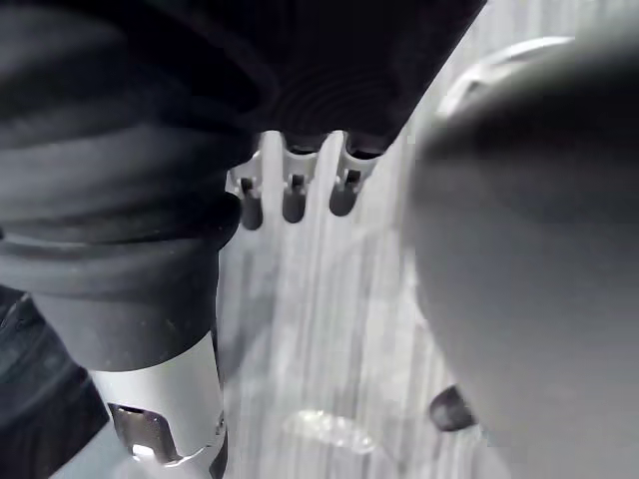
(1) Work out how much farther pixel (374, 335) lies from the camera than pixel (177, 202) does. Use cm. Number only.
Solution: 54.2
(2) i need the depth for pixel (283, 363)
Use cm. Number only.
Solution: 67.4
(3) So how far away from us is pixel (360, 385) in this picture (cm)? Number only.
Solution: 61.5
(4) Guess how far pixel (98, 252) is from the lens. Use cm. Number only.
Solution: 6.7
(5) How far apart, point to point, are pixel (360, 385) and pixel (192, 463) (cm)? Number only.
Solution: 55.9
